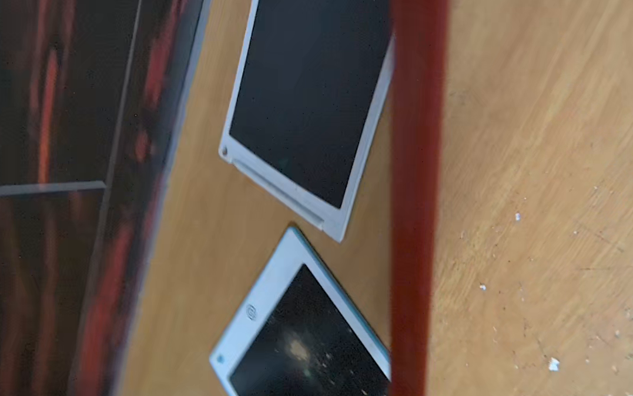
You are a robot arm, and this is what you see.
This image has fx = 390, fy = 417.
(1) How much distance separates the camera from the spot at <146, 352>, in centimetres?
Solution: 48.7 cm
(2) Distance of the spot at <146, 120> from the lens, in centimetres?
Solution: 43.9 cm
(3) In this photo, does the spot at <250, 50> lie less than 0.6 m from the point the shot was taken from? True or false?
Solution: true
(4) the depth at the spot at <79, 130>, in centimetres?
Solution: 41.4 cm
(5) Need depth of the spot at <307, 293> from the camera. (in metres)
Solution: 0.314 m
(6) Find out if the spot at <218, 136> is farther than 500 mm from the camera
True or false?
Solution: false
